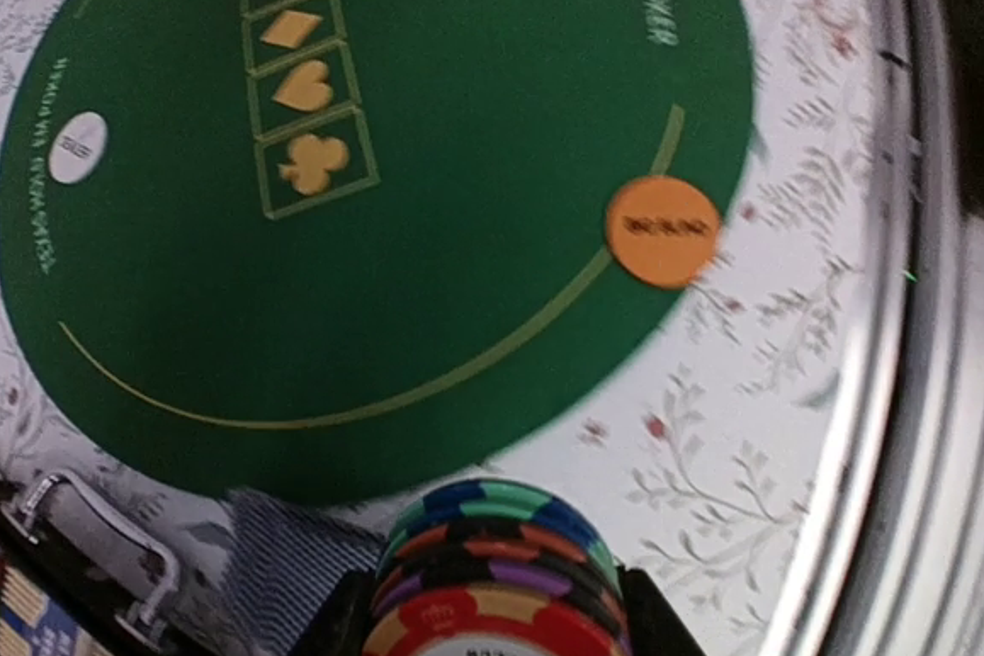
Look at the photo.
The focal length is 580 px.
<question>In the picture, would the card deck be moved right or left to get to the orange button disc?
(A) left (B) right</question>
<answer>(B) right</answer>
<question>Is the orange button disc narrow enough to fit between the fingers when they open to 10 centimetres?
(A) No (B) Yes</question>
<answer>(B) Yes</answer>
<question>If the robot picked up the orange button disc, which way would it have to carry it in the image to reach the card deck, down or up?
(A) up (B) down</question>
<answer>(B) down</answer>
